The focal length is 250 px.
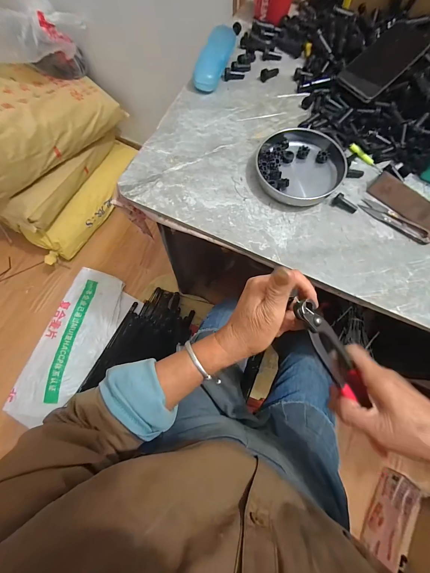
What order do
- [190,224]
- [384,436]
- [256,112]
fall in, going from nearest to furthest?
[384,436] → [190,224] → [256,112]

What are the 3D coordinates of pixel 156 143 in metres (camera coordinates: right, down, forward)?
(-0.102, -0.251, 0.442)

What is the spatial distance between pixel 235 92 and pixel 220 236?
1.013ft

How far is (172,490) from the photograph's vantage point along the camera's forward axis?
0.193 metres

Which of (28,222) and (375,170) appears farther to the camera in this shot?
(28,222)

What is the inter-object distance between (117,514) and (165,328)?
2.803 feet

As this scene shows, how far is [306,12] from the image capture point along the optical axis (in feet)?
1.861

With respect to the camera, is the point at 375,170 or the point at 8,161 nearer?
the point at 375,170

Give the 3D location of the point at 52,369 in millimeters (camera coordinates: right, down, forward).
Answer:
(-660, 337, 1022)

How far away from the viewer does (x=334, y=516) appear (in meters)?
0.390

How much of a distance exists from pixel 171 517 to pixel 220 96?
0.614 metres

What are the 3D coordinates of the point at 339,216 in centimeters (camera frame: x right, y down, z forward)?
(20.0, -11.2, 40.6)

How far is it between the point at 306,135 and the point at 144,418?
493 millimetres

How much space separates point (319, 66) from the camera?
1.627ft

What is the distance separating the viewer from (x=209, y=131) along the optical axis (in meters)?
0.452

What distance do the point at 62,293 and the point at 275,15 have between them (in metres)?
1.238

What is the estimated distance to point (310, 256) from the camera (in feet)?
1.251

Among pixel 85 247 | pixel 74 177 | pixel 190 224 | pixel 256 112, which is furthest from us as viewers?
pixel 85 247

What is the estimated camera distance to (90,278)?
3.793 feet

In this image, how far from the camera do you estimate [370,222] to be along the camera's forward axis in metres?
0.404

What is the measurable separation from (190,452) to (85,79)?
1330mm

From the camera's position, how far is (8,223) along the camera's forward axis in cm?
113.2

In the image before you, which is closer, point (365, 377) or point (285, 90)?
point (365, 377)
